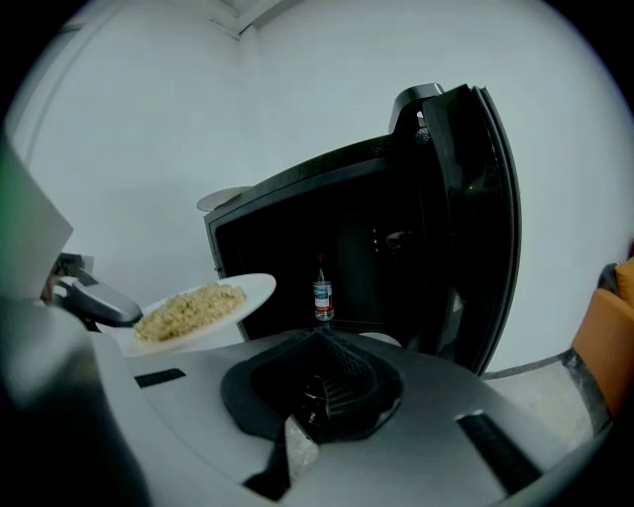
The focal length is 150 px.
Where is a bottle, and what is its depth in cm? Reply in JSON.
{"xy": [322, 287], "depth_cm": 46.7}
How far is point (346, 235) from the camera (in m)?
0.437
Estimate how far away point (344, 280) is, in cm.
47.0
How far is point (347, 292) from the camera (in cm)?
47.3
